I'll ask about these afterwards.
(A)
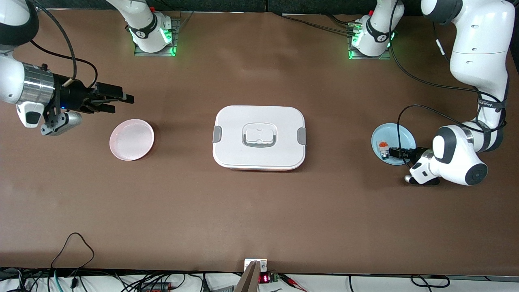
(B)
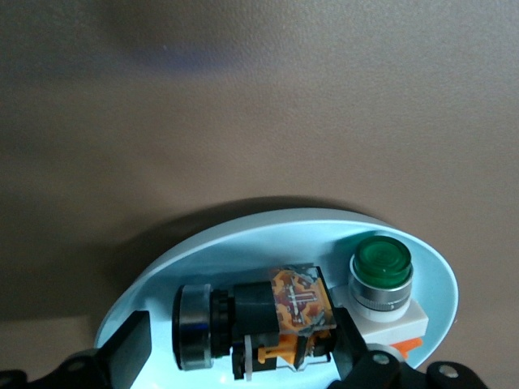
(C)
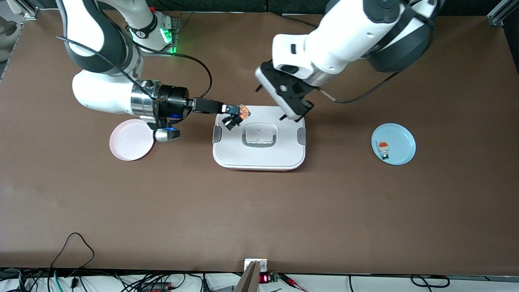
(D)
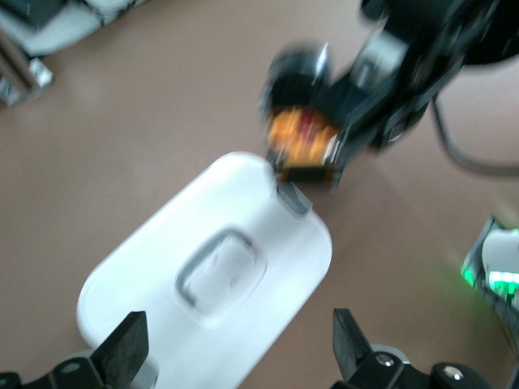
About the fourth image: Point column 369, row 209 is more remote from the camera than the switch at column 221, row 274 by 0.28m.
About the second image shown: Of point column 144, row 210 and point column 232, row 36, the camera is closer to point column 232, row 36.
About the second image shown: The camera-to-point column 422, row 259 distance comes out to 0.14m.
